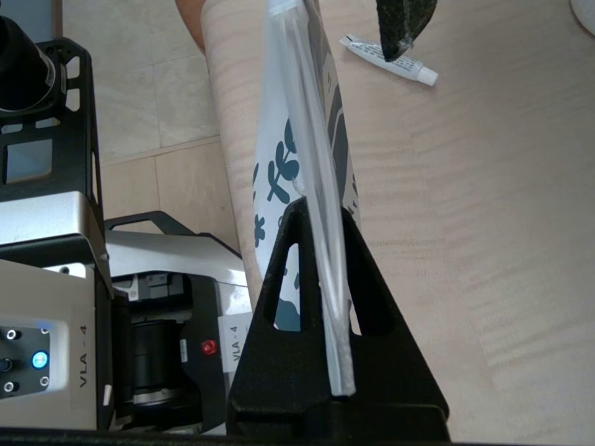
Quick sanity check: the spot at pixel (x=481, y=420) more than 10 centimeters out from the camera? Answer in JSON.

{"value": true}

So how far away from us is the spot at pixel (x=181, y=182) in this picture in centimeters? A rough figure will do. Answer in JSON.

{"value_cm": 124}

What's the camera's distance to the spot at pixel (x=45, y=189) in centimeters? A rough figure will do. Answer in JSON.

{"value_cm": 47}

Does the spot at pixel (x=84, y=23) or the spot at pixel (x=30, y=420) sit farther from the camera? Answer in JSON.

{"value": "spot at pixel (x=84, y=23)"}

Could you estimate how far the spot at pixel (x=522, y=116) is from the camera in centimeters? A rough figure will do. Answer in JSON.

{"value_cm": 28}

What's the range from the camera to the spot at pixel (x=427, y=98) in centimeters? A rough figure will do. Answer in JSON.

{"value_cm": 29}

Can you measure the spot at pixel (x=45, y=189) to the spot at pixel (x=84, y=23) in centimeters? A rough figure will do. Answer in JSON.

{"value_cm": 143}

